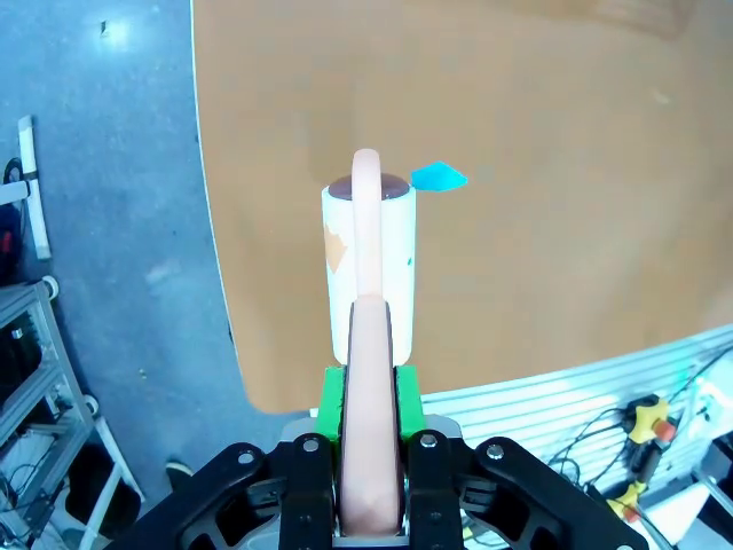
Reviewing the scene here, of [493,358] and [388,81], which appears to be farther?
[493,358]

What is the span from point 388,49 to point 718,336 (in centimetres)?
87.1

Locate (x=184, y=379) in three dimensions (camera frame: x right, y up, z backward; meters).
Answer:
(-0.654, -0.356, -1.372)

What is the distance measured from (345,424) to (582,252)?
474mm

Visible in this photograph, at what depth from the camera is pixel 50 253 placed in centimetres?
116.8

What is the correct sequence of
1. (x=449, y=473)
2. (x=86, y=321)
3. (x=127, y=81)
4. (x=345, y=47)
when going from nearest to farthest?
1. (x=449, y=473)
2. (x=345, y=47)
3. (x=127, y=81)
4. (x=86, y=321)

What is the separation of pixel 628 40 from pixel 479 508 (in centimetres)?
57.6

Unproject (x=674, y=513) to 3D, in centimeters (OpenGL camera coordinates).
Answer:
(87.2, -66.0, -80.1)

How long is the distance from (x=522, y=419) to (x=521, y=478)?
627mm

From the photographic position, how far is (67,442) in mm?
1152

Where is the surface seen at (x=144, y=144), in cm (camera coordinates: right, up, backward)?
(-68.8, 42.3, -111.7)

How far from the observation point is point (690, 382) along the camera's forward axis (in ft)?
2.27

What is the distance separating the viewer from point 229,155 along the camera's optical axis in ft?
1.32

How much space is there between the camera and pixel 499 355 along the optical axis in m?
0.51

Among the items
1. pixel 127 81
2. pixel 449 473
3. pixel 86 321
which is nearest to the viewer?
pixel 449 473

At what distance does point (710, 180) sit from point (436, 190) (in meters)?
0.47

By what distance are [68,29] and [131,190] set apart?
2.139 feet

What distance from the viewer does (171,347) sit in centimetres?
132.8

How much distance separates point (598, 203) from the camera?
464 mm

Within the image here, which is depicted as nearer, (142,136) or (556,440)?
(556,440)

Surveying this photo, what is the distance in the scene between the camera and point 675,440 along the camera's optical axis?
73.1 cm

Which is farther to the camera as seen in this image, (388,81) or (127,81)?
(127,81)

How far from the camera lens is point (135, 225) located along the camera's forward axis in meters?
1.19
